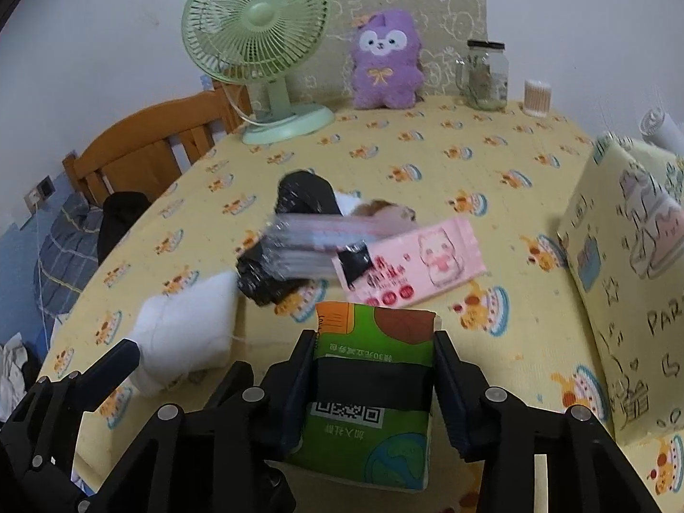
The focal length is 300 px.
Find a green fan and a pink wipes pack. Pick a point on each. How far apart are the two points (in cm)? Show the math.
Green fan: at (266, 28), depth ≈ 27.4 cm
Pink wipes pack: at (396, 272), depth ≈ 16.9 cm
Gap across the image ≈ 34.9 cm
Depth gap = 27.4 - 16.9 = 10.5 cm
Straight-line distance = √(gap across the image² + depth gap²) = √(34.9² + 10.5²) = 36.4 cm
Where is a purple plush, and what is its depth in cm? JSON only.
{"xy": [388, 78], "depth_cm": 45.8}
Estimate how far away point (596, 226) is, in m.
0.135
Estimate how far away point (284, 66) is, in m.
0.346
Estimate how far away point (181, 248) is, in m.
0.246
